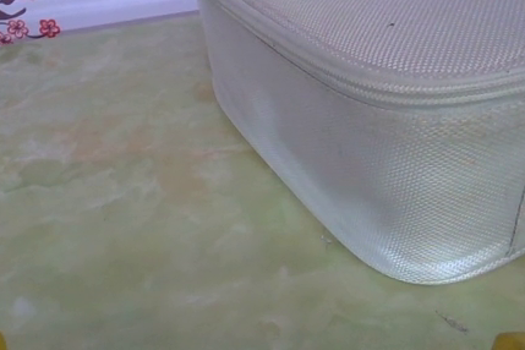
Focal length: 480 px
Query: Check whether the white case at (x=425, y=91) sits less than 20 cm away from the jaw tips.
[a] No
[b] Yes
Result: [b] Yes
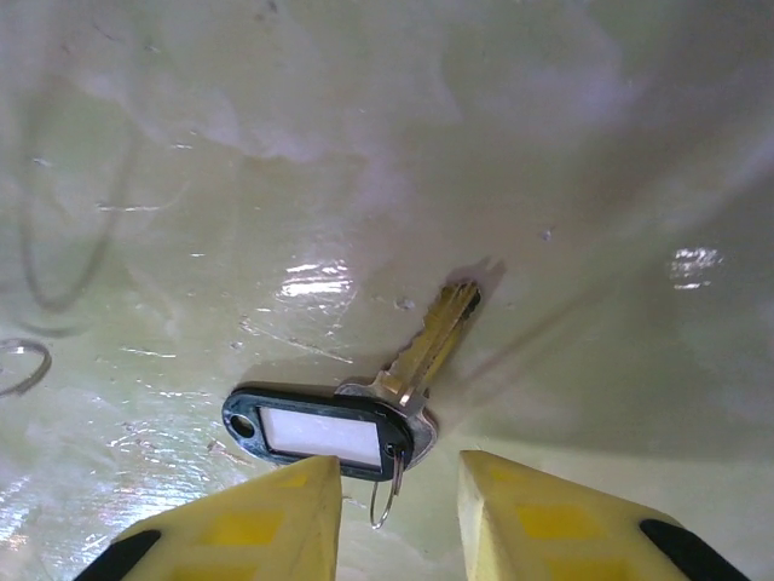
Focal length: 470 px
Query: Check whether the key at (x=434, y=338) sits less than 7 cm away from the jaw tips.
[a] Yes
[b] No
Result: [a] Yes
